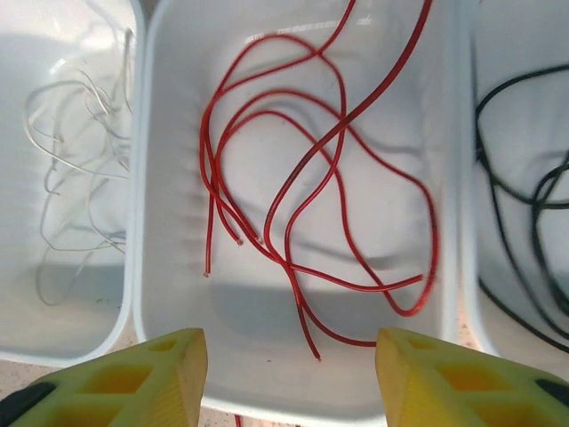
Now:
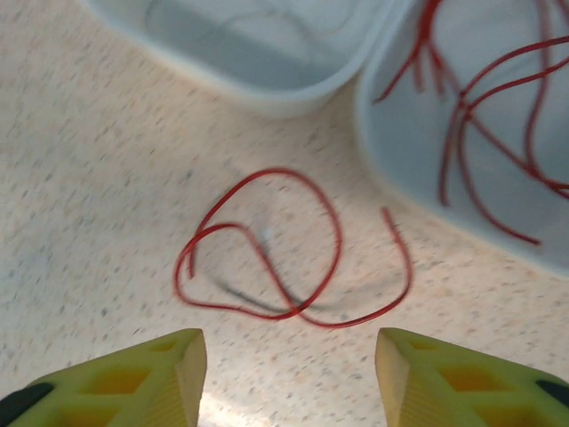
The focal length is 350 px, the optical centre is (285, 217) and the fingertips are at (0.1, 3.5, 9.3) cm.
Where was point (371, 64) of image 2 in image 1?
[135, 298]
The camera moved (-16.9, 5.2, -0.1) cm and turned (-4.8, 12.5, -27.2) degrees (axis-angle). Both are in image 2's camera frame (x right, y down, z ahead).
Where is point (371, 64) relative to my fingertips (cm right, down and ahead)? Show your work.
In image 1: (135, 298)
Lens distortion: small
Without the rotation = (135, 298) rotated by (4.8, -12.5, 27.2) degrees = (20, 171)
Shift in x = 20 - 371 = -351 px
Pixels from centre = 20 - 285 = -265 px
Depth = (focal length · move right - pixels from centre · move ahead) / shift = (350 · (-16.9) - (-265) · (-0.1)) / (-351) = (-5915 - 26.5) / (-351) = -5941.5 / (-351) = 16.9 cm
Right of the camera = (x - centre x) · depth / focal length = (371 - 285) · 16.9 / 350 = 4.2 cm
Down from the camera = (y - centre y) · depth / focal length = (64 - 217) · 16.9 / 350 = -7.4 cm
Offset = (right, down, depth) - fingertips = (4.2, -7.4, 16.9) - (0.1, 3.5, 9.3) = (4.1, -10.9, 7.6) cm
Would closing now pinch that exact spot? no
